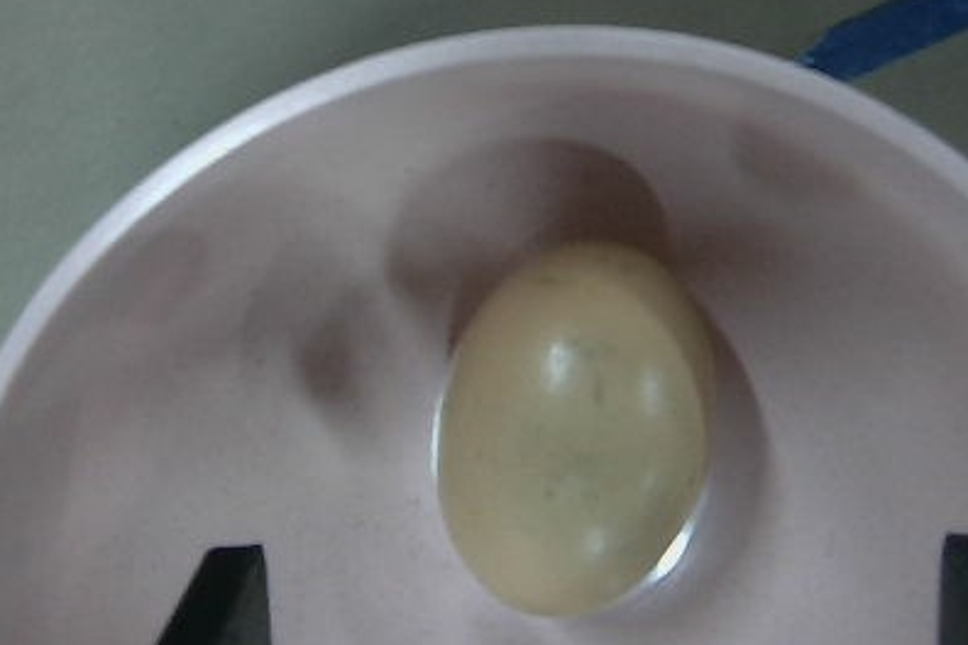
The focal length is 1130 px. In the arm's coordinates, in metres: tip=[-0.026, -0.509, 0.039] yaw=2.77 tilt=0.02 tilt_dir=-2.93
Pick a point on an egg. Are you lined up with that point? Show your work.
Egg: at (575, 421)
Where the gripper would land: (591, 557)
Gap right in the image ~ -0.001 m
Gap up in the image ~ 0.020 m
Image right, in the arm's axes = (cos(yaw), sin(yaw)) = (cos(2.77), sin(2.77)) = (-0.932, 0.363)
Image up, in the arm's axes = (-sin(yaw), cos(yaw)) = (-0.363, -0.932)
Move = gap right * image right + gap up * image up = -0.001 * (-0.932, 0.363) + 0.020 * (-0.363, -0.932) = (-0.006, -0.019) m
New position = tip + move = (-0.026, -0.509) + (-0.006, -0.019) = (-0.032, -0.528) m
Distance to move = sqrt((-0.006)**2 + (-0.019)**2) = 0.01992 m
Lined up (within 0.02 m)? 0.01992 < 0.02, so yes
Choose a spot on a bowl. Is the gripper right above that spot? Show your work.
Bowl: at (221, 372)
Where the gripper would land: (591, 557)
Gap right in the image ~ -0.057 m
Gap up in the image ~ 0.024 m
Image right, in the arm's axes = (cos(yaw), sin(yaw)) = (cos(2.77), sin(2.77)) = (-0.932, 0.363)
Image up, in the arm's axes = (-sin(yaw), cos(yaw)) = (-0.363, -0.932)
Move = gap right * image right + gap up * image up = -0.057 * (-0.932, 0.363) + 0.024 * (-0.363, -0.932) = (0.044, -0.043) m
New position = tip + move = (-0.026, -0.509) + (0.044, -0.043) = (0.018, -0.552) m
Distance to move = sqrt(0.044**2 + (-0.043)**2) = 0.062 m
Lined up (within 0.02 m)? 0.062 >= 0.02, so no
